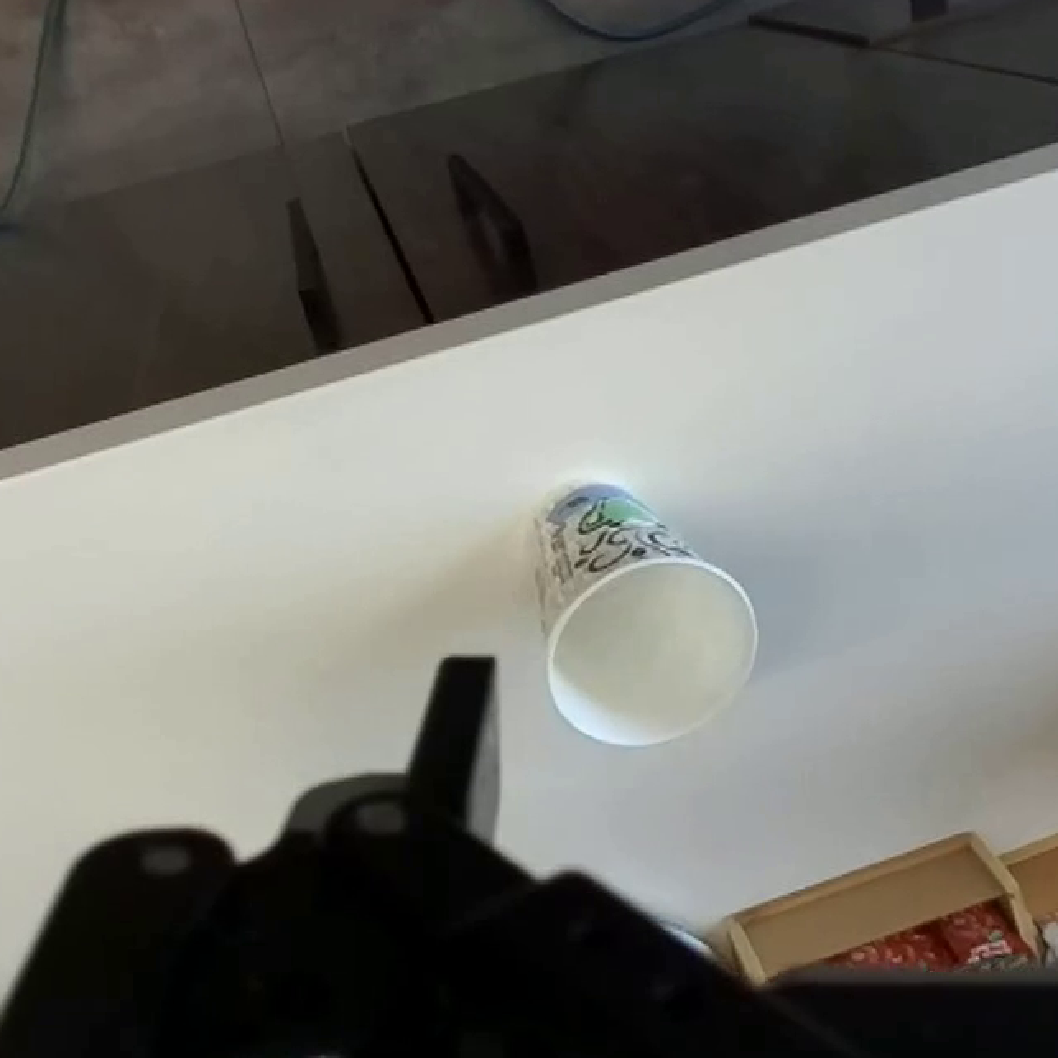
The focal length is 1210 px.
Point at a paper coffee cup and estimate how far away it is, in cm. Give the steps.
Position in the image: (650, 619)
Edges: (635, 500), (661, 740)
Apparent size = sqrt((661 - 635)**2 + (740 - 500)**2) = 241 px
Real size ~ 10.4 cm
Distance from the camera = focal length * real size / apparent size = 1210 * 10.4 / 241 = 52.2 cm
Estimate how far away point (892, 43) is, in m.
0.95
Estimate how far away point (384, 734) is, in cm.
60.4
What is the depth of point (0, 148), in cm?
120.5
